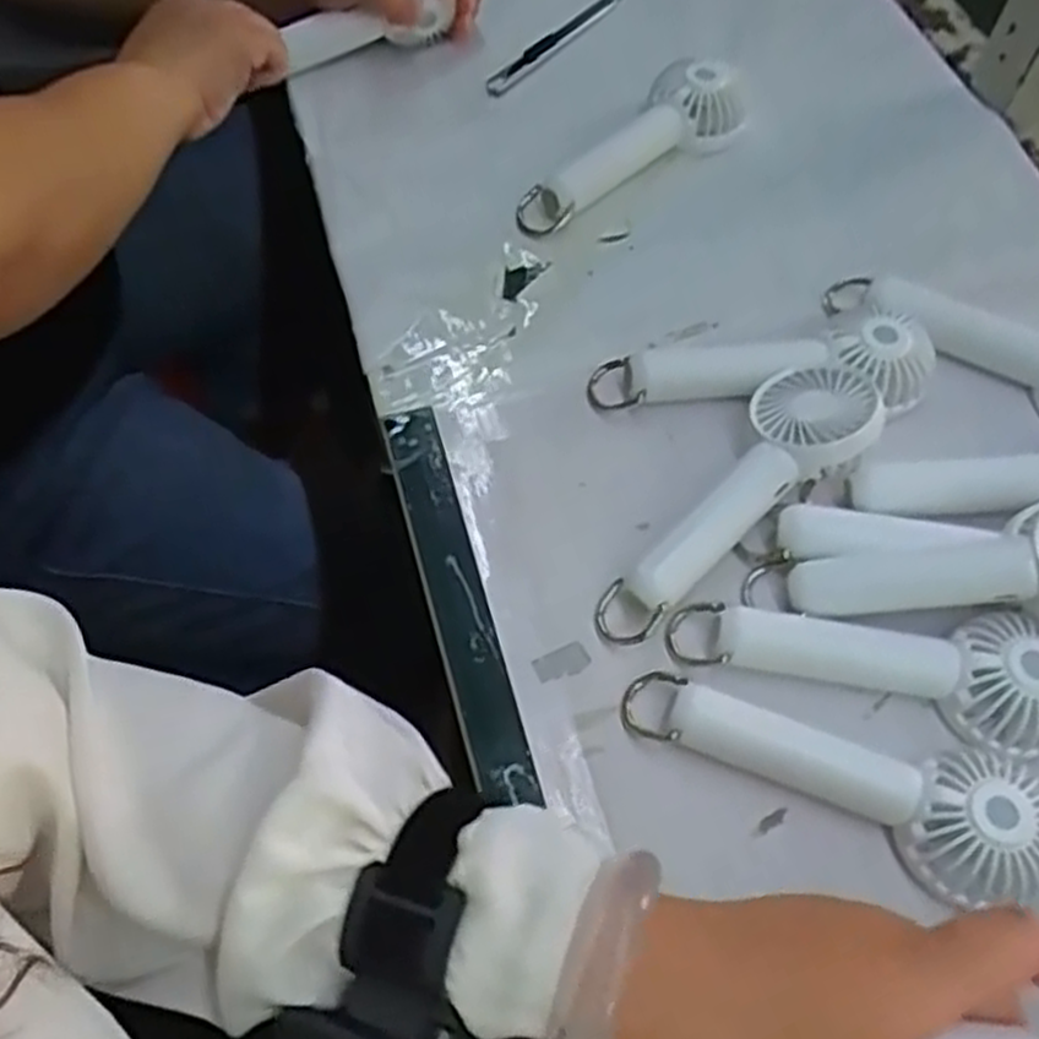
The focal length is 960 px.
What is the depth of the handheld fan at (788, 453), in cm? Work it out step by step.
Edge pixels: (595, 617), (873, 381)
True size ≈ 16.1 cm
Apparent size = √((873 − 595)² + (617 − 381)²) = 365 px
Depth = focal length × true size ÷ apparent size = 960 × 16.1 ÷ 365 = 42.3 cm
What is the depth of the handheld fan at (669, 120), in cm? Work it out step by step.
Edge pixels: (516, 209), (744, 95)
True size ≈ 14.4 cm
Apparent size = √((744 − 516)² + (209 − 95)²) = 255 px
Depth = focal length × true size ÷ apparent size = 960 × 14.4 ÷ 255 = 54.2 cm
